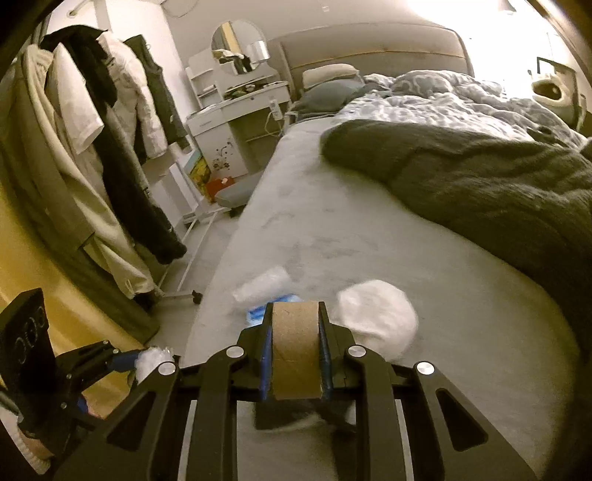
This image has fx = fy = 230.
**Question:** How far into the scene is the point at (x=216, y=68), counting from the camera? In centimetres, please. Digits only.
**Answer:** 130.1

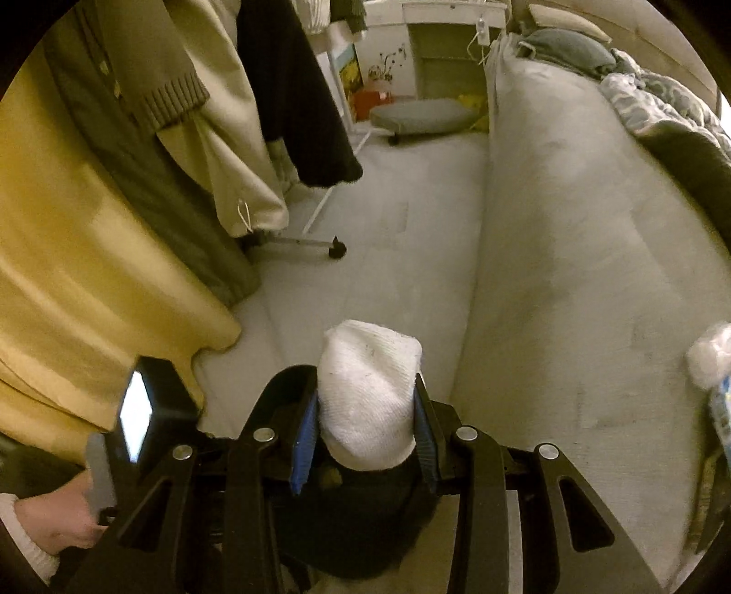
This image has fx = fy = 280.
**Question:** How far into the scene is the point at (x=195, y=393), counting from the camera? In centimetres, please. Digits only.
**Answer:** 58.2

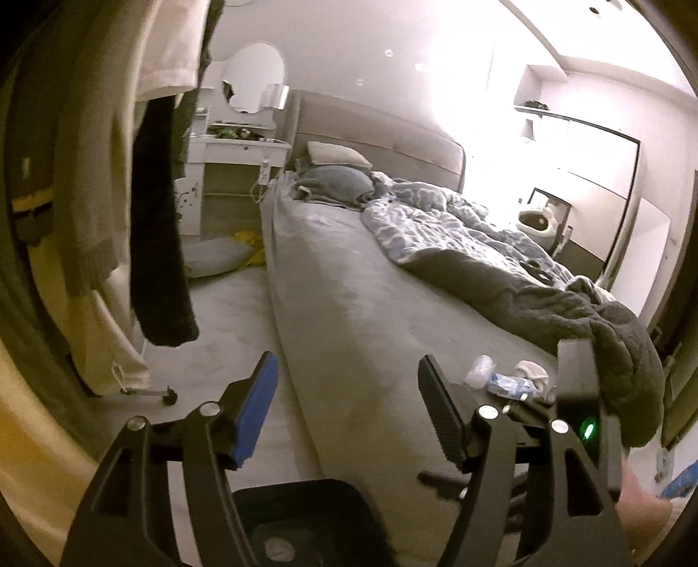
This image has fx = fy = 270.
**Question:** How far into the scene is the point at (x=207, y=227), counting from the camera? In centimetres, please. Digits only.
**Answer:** 153.6

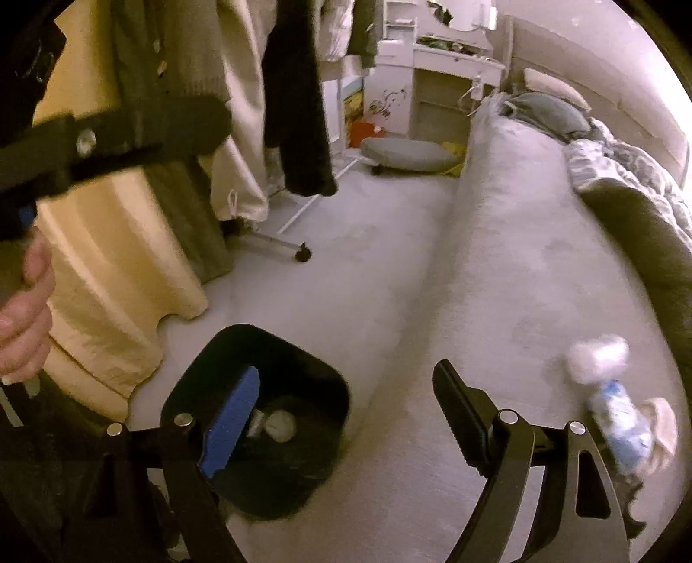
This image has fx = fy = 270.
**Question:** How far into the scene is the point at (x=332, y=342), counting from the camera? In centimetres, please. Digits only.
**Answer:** 65.2

